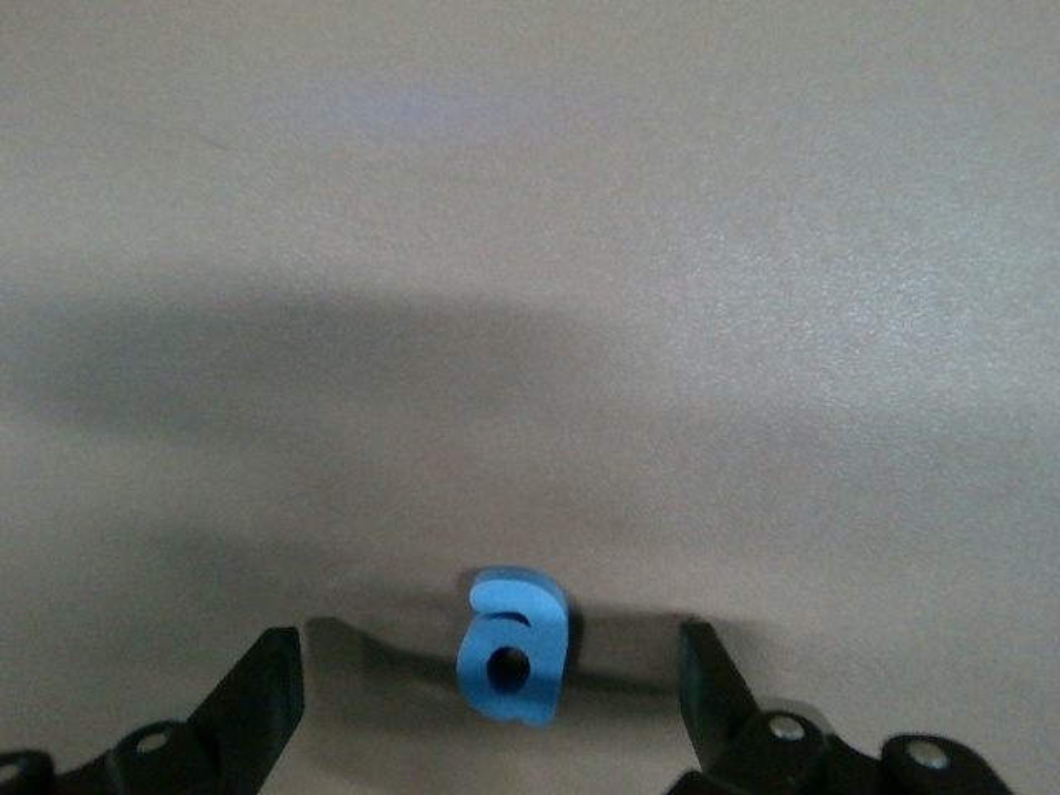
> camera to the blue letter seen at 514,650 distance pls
Approximately 14.9 cm.
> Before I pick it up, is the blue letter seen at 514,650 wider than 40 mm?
Nope.
